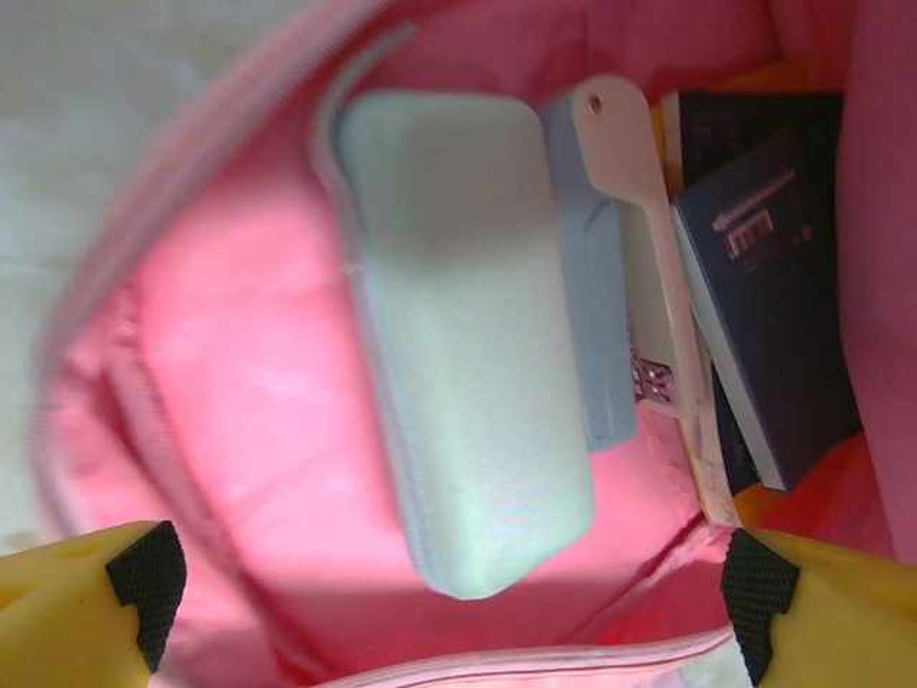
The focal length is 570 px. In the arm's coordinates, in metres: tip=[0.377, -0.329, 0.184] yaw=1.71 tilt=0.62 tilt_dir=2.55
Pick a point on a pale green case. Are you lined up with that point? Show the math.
Pale green case: pixel (466, 330)
Spot straight below the gripper: (309, 439)
Offset right in the picture ≈ 0.044 m
Offset up in the picture ≈ 0.040 m
Picture right, in the arm's axes = (cos(yaw), sin(yaw)) = (cos(1.71), sin(1.71)) = (-0.139, 0.990)
Picture up, in the arm's axes = (-sin(yaw), cos(yaw)) = (-0.990, -0.139)
Move = offset right * picture right + offset up * picture up = 0.044 * (-0.139, 0.990) + 0.040 * (-0.990, -0.139) = (-0.046, 0.038) m
Target = tip + move = (0.377, -0.329) + (-0.046, 0.038) = (0.331, -0.291) m
Length of the move = sqrt((-0.046)^2 + 0.038^2) = 0.060 m
Lined up (within 0.02 m)? 0.060 >= 0.02, so no
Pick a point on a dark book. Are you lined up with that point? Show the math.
Dark book: pixel (767, 287)
Spot straight below the gripper: (309, 439)
Offset right in the picture ≈ 0.196 m
Offset up in the picture ≈ 0.061 m
Picture right, in the arm's axes = (cos(yaw), sin(yaw)) = (cos(1.71), sin(1.71)) = (-0.139, 0.990)
Picture up, in the arm's axes = (-sin(yaw), cos(yaw)) = (-0.990, -0.139)
Move = offset right * picture right + offset up * picture up = 0.196 * (-0.139, 0.990) + 0.061 * (-0.990, -0.139) = (-0.088, 0.186) m
Target = tip + move = (0.377, -0.329) + (-0.088, 0.186) = (0.289, -0.143) m
Length of the move = sqrt((-0.088)^2 + 0.186^2) = 0.206 m
Lined up (within 0.02 m)? 0.206 >= 0.02, so no
